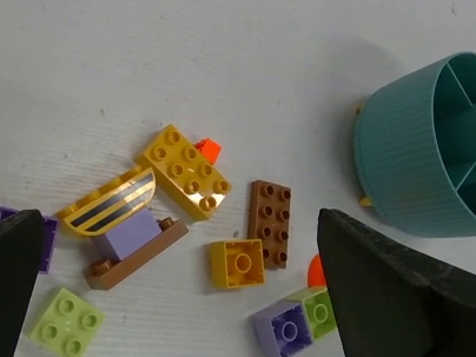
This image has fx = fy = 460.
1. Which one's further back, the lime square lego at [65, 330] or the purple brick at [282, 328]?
the purple brick
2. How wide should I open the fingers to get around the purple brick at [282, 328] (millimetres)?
37mm
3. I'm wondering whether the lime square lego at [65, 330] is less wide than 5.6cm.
yes
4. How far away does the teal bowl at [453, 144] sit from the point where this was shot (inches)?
14.1in
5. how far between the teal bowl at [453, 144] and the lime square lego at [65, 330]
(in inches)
12.3in
